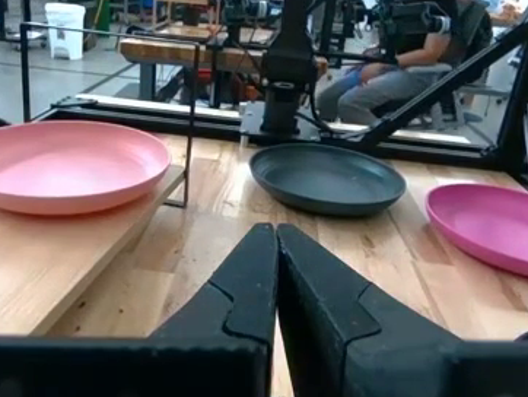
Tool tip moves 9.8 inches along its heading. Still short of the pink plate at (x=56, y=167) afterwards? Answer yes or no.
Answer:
Yes.
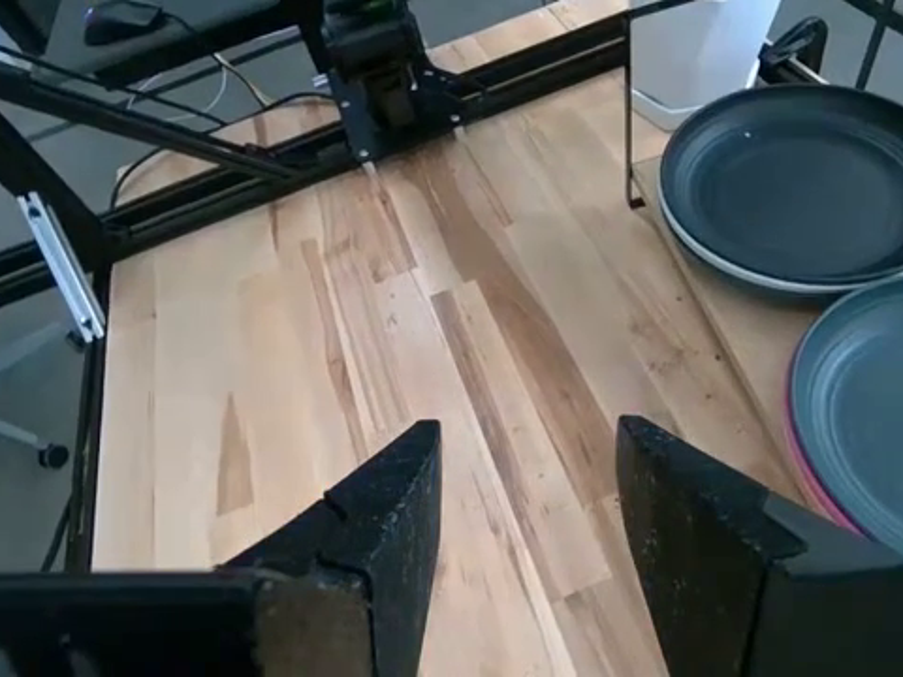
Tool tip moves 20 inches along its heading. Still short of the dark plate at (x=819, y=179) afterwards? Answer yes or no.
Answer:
No.
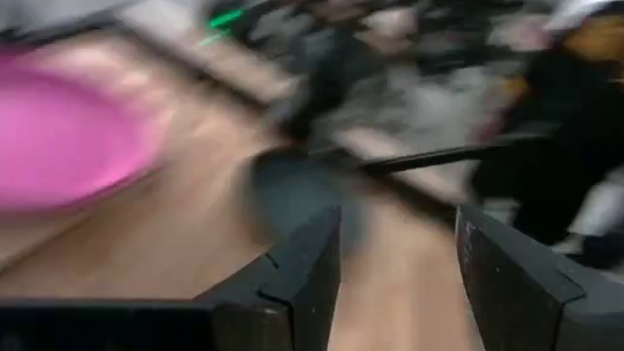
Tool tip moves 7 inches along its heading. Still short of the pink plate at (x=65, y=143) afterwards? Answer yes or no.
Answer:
Yes.
